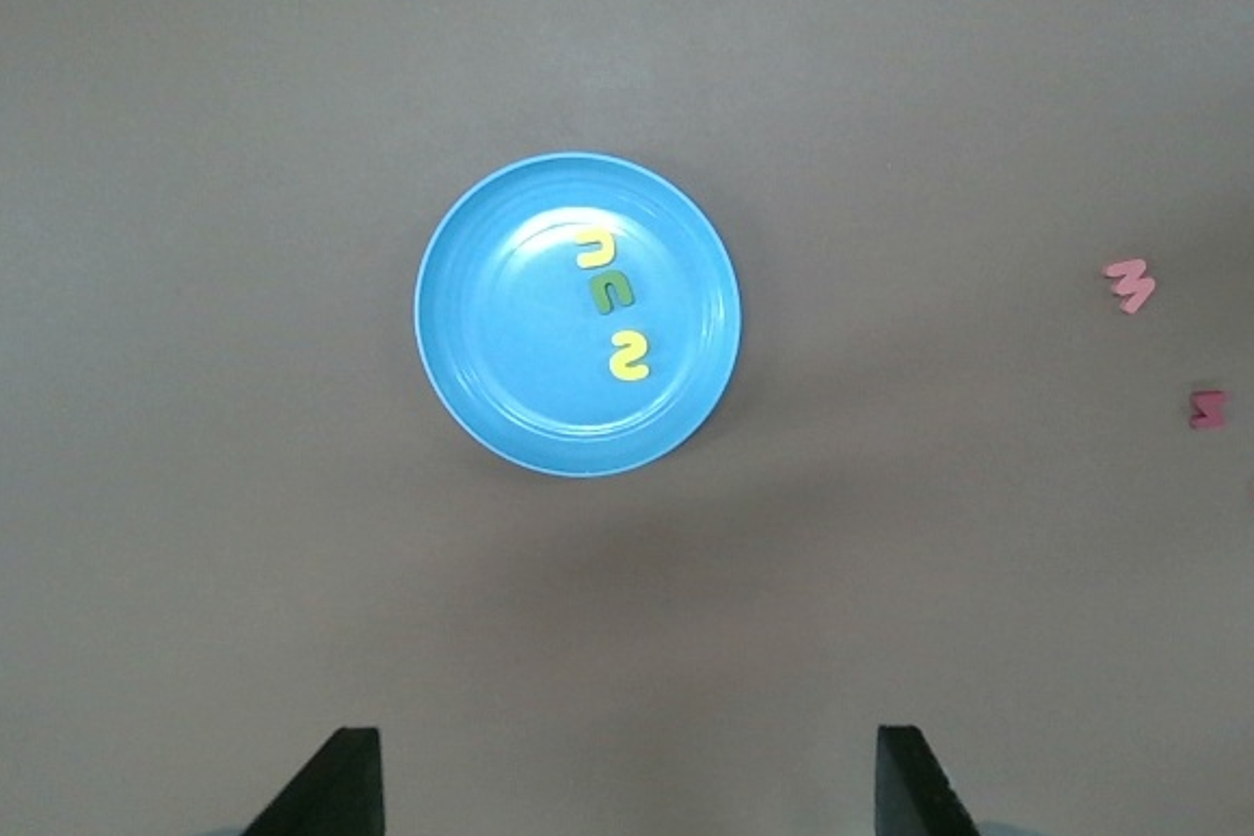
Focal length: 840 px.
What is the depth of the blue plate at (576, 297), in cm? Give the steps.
Actual span ~ 19.6 cm
Edge pixels: (416, 315), (738, 315)
Span in pixels = 738 - 416 = 322 px
Distance from the camera = focal length * actual span / span in pixels = 840 * 19.6 / 322 = 51.1 cm
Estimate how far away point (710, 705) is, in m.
0.602
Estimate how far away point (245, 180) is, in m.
0.504
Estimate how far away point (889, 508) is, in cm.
57.4
